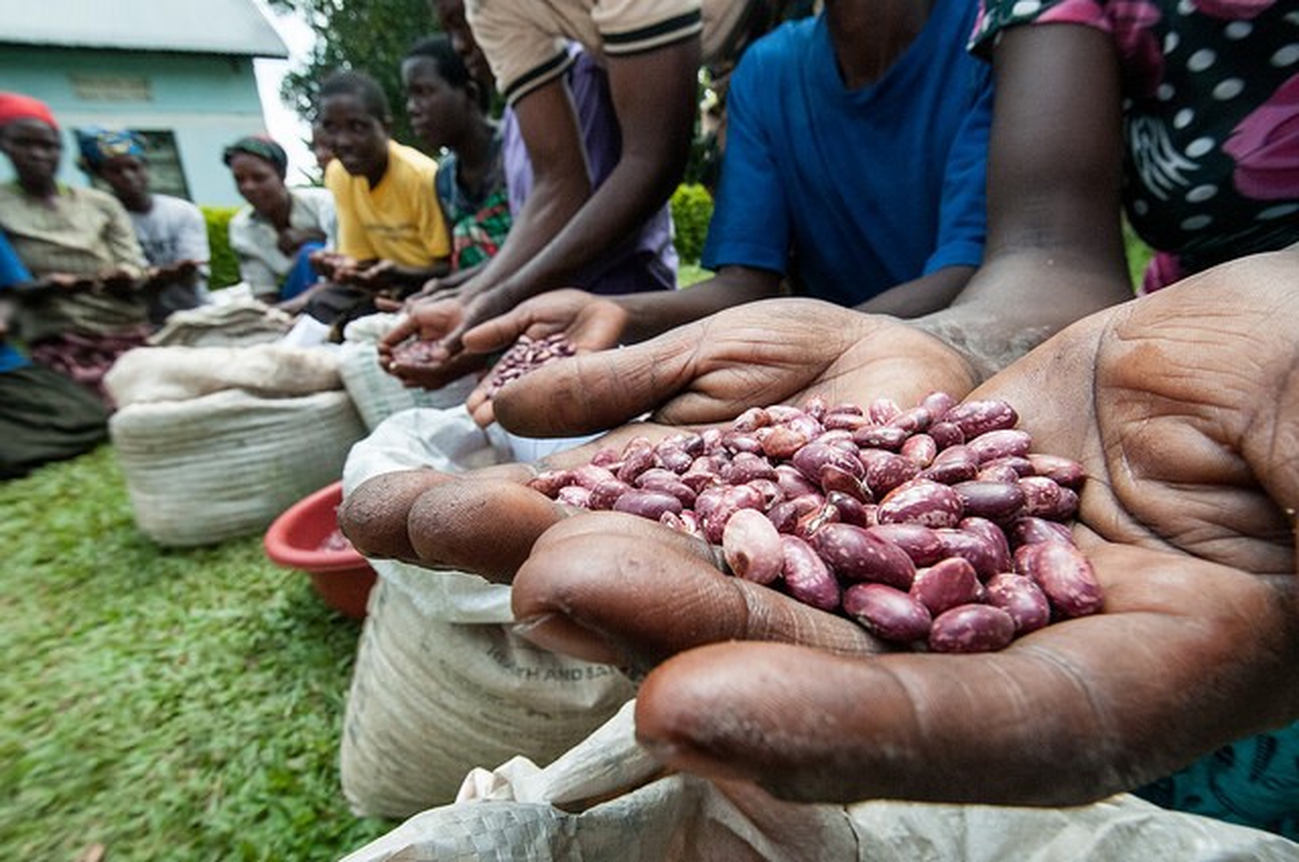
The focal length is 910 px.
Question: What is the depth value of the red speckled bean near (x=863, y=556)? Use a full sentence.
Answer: From where the picture was taken, the red speckled bean near (x=863, y=556) is about 5.3 in away.

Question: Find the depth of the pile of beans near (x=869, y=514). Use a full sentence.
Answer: The estimated depth of the pile of beans near (x=869, y=514) from the camera is 6.2 in.

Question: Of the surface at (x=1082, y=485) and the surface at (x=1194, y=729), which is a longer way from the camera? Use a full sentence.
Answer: Of the surface at (x=1082, y=485) and the surface at (x=1194, y=729), the camera is farther from the surface at (x=1082, y=485).

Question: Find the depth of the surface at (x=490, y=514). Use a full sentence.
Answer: The camera sees the surface at (x=490, y=514) at a depth of 5.1 in.

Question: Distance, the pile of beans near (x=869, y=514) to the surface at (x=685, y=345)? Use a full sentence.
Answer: The distance from the pile of beans near (x=869, y=514) to the surface at (x=685, y=345) is 2.7 in.

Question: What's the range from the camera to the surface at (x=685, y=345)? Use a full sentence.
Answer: The scene depth at the surface at (x=685, y=345) is 8.3 in.

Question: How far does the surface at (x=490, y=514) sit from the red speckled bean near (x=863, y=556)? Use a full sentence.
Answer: The segment joining the red speckled bean near (x=863, y=556) and the surface at (x=490, y=514) has a length of 2.2 in.

